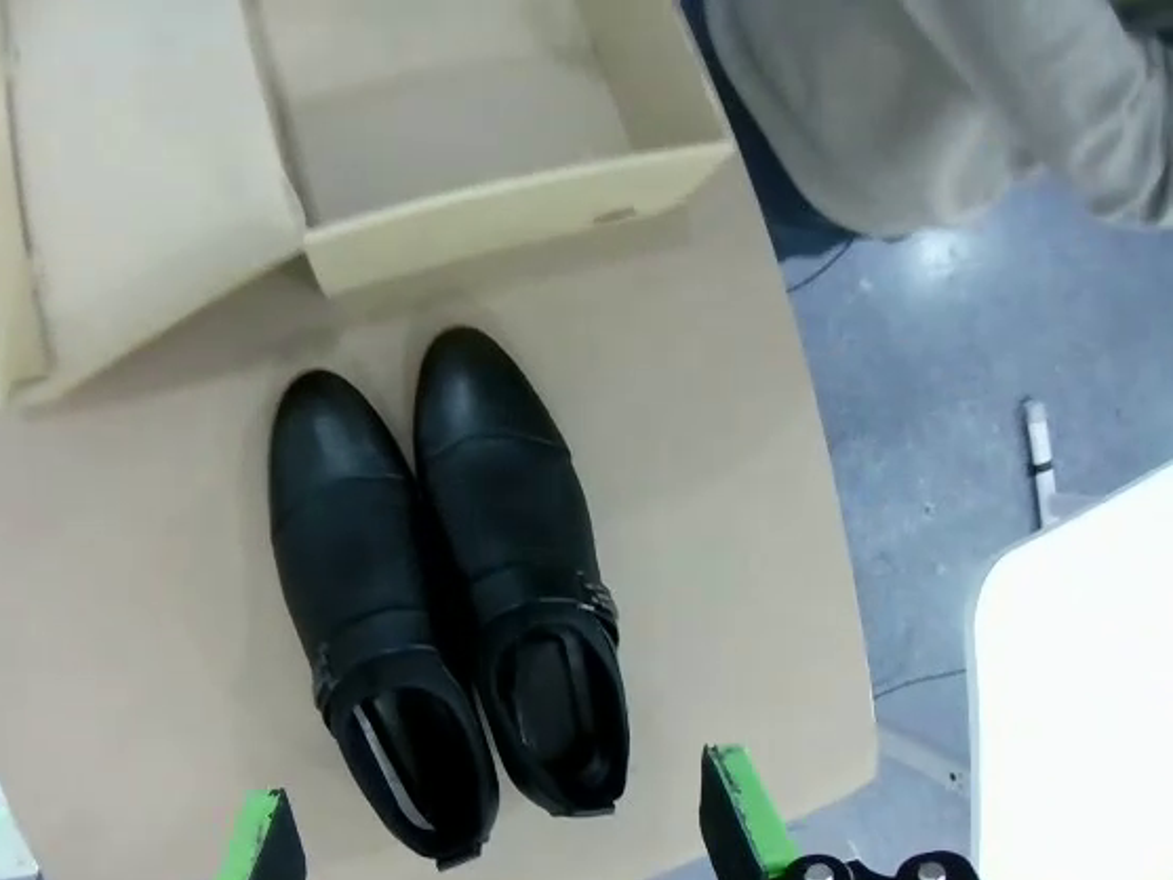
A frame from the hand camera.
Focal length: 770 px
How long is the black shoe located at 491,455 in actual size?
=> 26.1 cm
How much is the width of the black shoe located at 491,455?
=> 6.3 cm
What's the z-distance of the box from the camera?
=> 40.8 cm
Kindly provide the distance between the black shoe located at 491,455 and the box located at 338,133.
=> 21.8 cm
